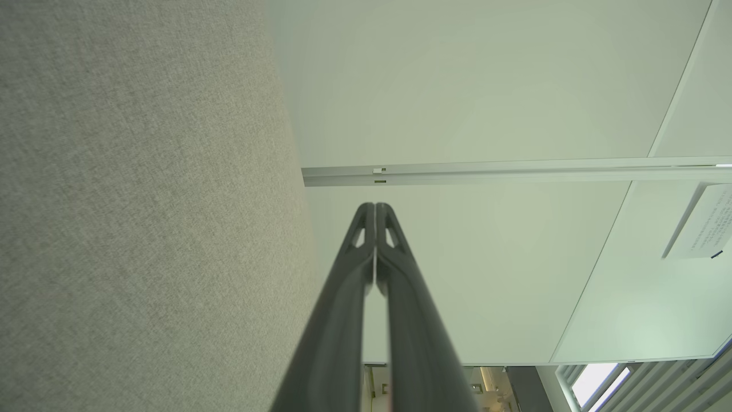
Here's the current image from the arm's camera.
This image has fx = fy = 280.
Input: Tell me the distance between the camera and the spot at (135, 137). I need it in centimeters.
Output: About 15.7 cm from the camera.
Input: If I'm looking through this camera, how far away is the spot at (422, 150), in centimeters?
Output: Approximately 75.9 cm.
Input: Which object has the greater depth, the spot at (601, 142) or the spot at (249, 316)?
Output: The spot at (601, 142) is the more distant one.
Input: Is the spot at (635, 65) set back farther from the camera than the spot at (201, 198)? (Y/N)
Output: Y
